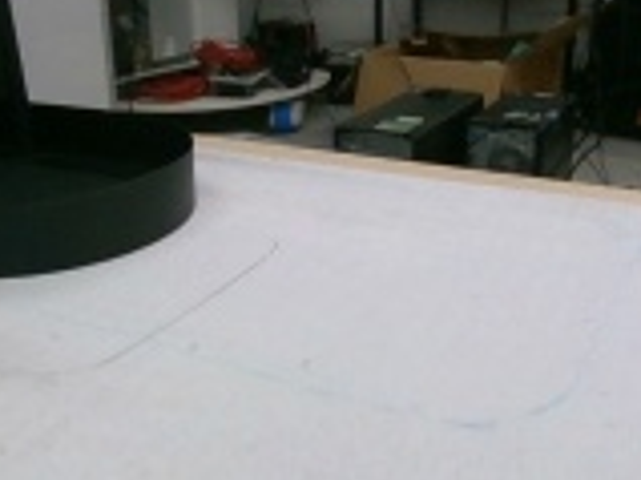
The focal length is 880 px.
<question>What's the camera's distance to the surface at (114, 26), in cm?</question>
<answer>312.4 cm</answer>
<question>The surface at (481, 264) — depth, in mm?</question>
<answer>345 mm</answer>
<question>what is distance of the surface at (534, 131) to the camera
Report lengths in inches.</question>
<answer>67.7 in</answer>
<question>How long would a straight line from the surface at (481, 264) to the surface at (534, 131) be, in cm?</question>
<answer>143.3 cm</answer>
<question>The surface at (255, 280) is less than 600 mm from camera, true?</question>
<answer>yes</answer>
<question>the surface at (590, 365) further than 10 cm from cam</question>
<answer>yes</answer>
